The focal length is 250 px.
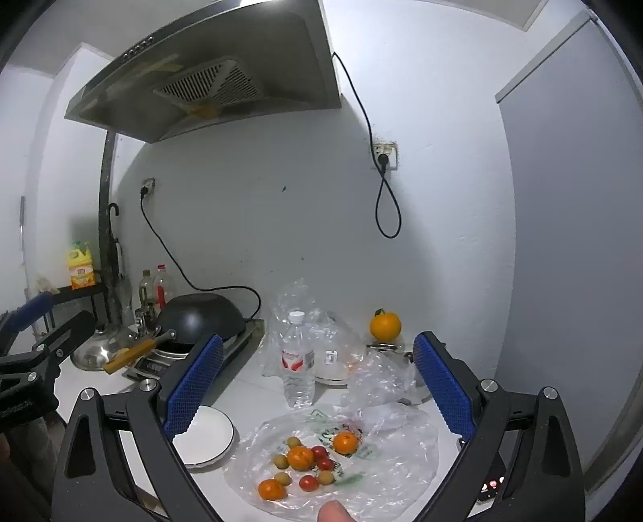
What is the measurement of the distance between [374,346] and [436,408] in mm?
283

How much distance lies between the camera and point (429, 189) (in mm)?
725

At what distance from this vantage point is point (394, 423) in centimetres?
37.1

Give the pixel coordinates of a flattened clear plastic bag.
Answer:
(398, 454)

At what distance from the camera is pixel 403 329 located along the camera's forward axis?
786 millimetres

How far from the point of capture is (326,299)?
0.822m

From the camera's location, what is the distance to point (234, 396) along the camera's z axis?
516mm

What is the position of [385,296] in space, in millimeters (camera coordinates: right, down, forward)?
(221, 113, 787)

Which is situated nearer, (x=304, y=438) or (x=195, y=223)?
(x=304, y=438)

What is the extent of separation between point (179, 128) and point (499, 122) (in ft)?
4.293

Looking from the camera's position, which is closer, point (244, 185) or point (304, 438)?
point (304, 438)

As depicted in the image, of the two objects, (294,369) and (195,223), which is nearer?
(294,369)

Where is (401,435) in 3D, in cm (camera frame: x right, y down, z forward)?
(15.1, 31.6, 35.1)

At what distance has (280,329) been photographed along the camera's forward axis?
562mm

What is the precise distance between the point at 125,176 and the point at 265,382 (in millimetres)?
1192

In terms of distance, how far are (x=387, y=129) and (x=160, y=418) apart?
88.3cm

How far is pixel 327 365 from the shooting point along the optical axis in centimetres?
57.5

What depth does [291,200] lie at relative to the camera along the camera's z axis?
0.806 meters
